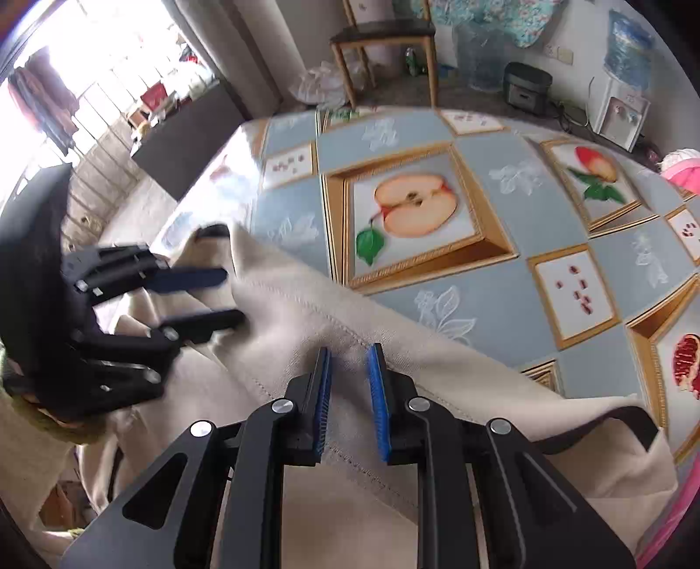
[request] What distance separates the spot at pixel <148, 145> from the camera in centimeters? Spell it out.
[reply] Eighty-seven centimetres
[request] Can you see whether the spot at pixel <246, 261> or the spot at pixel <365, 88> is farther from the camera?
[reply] The spot at pixel <365, 88>
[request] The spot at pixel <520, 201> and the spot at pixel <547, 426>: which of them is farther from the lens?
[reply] The spot at pixel <520, 201>
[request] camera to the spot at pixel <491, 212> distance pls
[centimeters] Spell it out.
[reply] Eighteen centimetres
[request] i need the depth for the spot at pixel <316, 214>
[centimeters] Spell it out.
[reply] Twenty-two centimetres
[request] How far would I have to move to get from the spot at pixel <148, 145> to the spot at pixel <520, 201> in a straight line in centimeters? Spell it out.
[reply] One hundred forty-one centimetres
